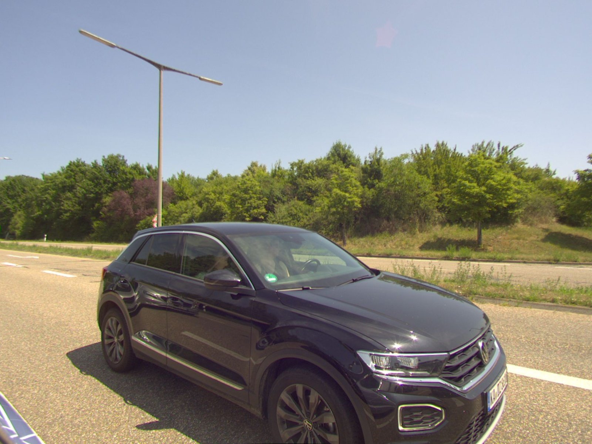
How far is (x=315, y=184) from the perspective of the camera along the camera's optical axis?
34261 mm

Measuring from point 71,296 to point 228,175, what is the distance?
41845mm

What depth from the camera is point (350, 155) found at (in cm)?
3975

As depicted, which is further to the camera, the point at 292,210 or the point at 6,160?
the point at 6,160

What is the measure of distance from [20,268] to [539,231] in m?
32.5

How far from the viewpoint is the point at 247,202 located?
3369 cm

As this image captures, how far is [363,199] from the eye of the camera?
103 feet

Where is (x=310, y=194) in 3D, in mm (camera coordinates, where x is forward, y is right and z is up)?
(34966, 1410, 2556)

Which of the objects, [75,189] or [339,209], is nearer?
[339,209]

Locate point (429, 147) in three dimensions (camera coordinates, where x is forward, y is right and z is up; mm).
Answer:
(34097, 12291, 6647)

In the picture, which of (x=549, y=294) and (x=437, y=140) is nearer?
(x=549, y=294)

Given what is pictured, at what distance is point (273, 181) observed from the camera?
3620 cm

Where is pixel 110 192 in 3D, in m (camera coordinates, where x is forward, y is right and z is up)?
(57.12, -28.97, 4.54)

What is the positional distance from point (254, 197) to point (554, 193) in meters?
26.0

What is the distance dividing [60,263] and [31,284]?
7843 mm

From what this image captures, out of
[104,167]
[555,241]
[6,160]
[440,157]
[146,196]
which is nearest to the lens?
[555,241]

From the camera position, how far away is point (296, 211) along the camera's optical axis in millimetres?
32977

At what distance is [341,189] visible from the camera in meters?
29.2

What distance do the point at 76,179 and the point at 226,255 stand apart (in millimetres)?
66820

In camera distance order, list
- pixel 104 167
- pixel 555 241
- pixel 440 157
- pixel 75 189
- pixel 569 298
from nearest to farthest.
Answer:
1. pixel 569 298
2. pixel 555 241
3. pixel 440 157
4. pixel 104 167
5. pixel 75 189

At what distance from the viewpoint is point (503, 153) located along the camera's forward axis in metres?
35.2

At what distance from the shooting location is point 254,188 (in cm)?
3381

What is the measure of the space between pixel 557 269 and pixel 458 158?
2028cm
